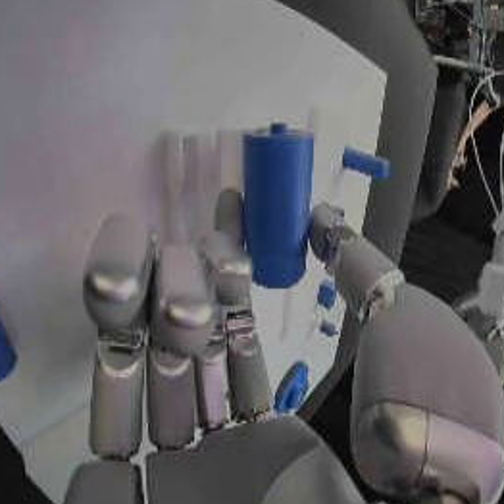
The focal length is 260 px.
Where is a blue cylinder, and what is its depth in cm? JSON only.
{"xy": [277, 162], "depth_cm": 10.7}
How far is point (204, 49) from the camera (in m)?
0.104
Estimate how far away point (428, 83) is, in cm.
43.7
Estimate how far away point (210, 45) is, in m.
0.106
